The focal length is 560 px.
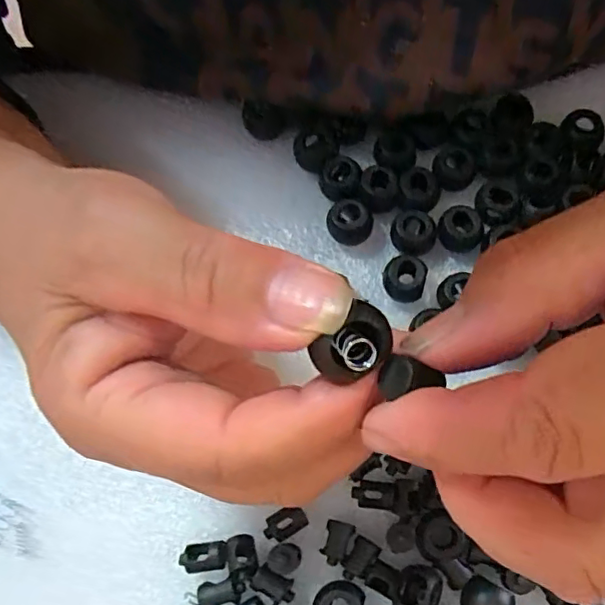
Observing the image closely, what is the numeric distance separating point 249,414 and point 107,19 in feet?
0.65

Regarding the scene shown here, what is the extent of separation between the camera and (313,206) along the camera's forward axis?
24.0 cm

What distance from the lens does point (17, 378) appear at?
23.3 centimetres

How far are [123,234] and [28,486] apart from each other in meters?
0.13

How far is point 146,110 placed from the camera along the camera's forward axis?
255 millimetres

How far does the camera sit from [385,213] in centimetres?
23.1

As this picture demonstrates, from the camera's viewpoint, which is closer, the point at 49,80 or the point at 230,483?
the point at 230,483

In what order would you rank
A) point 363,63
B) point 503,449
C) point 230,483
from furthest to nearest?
point 363,63, point 230,483, point 503,449

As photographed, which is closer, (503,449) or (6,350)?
(503,449)

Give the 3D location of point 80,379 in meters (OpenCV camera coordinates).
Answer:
(-0.048, 0.018, 0.133)

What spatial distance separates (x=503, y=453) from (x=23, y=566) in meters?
0.19

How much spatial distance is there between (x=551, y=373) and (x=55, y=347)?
4.26 inches

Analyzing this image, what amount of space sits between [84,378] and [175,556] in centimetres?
9.6

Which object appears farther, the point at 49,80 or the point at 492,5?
the point at 49,80

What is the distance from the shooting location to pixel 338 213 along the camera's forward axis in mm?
227

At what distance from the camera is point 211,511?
0.20 meters

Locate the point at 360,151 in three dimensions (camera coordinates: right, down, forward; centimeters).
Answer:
(2.6, -6.0, 24.1)

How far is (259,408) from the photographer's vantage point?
121mm

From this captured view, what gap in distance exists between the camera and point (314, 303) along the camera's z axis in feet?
0.38

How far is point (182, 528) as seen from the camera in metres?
0.20

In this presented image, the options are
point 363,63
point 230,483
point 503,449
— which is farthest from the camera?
point 363,63

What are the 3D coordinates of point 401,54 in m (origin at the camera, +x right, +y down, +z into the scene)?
(0.038, -0.090, 0.221)
